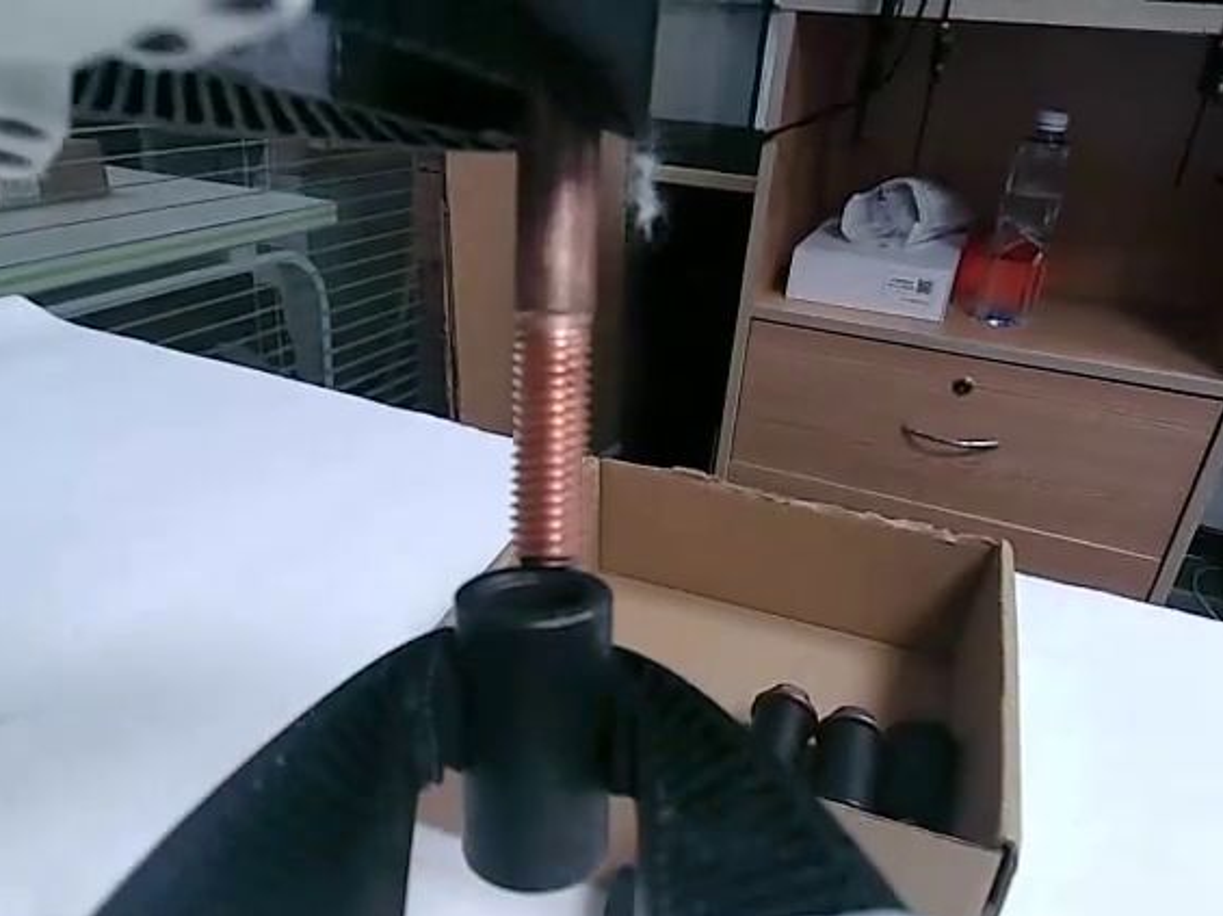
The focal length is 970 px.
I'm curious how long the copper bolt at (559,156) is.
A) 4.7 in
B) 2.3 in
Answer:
B) 2.3 in
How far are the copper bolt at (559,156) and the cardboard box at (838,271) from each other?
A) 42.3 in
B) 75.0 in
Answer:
A) 42.3 in
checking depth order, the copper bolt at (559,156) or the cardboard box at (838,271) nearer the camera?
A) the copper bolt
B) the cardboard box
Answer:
A) the copper bolt
